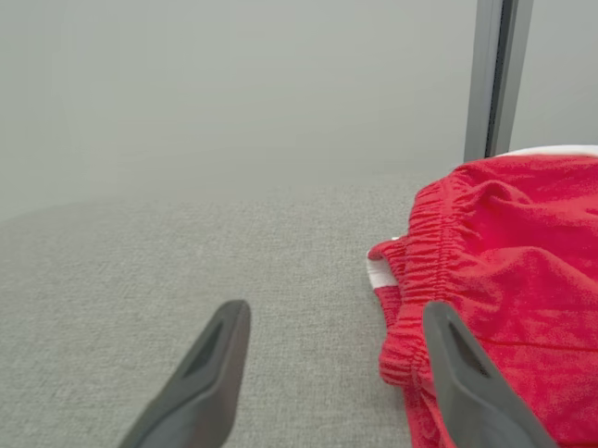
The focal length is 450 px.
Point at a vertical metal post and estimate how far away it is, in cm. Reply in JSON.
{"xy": [492, 24], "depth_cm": 56.3}
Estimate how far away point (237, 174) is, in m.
0.676
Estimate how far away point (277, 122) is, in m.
0.630
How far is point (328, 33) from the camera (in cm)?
56.3
